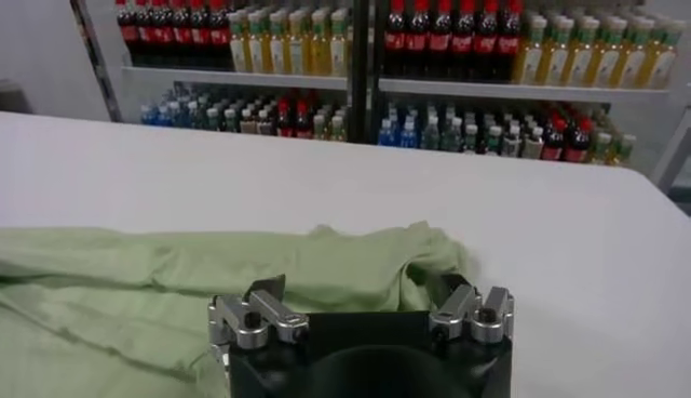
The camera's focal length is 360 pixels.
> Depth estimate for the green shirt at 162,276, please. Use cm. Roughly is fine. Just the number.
33
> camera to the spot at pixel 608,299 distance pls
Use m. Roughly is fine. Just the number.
0.32
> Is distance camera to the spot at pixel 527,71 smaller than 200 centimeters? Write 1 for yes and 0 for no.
1
